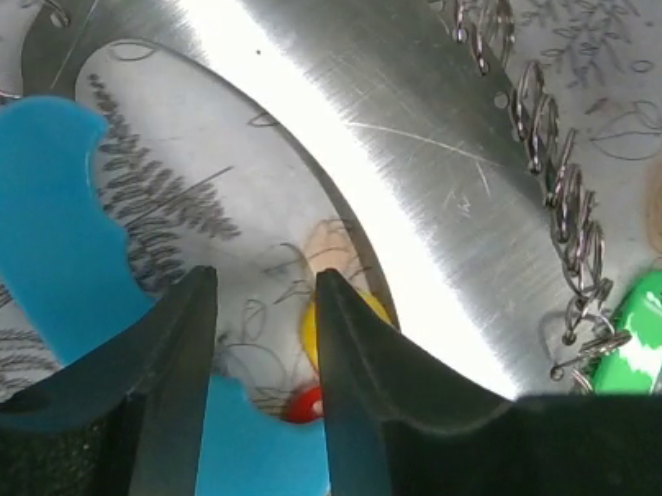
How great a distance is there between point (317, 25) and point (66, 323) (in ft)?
0.29

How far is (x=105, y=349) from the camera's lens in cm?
9.5

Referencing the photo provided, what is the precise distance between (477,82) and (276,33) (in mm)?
55

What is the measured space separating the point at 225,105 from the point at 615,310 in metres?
0.13

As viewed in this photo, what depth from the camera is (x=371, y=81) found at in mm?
156

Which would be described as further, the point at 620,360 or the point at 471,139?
the point at 620,360

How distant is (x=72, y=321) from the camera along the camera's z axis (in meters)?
0.14

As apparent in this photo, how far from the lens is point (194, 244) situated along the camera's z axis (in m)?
0.15

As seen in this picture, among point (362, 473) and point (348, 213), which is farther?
point (348, 213)

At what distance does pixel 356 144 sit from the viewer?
15.7 cm

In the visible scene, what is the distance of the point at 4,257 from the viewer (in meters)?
0.13

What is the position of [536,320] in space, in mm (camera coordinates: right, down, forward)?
(56, 20, 183)

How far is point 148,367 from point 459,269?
10.3 cm

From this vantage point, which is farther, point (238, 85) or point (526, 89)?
point (526, 89)

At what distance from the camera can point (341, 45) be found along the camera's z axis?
0.498 feet

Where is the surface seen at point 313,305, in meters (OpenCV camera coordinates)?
(-0.005, 0.014, 0.160)

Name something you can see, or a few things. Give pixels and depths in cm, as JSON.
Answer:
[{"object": "blue crescent", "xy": [54, 225], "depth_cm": 13.4}, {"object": "green-capped key", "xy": [636, 333], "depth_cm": 19.2}, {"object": "curved metal plate", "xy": [290, 46], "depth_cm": 14.7}]

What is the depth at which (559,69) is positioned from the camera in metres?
0.17
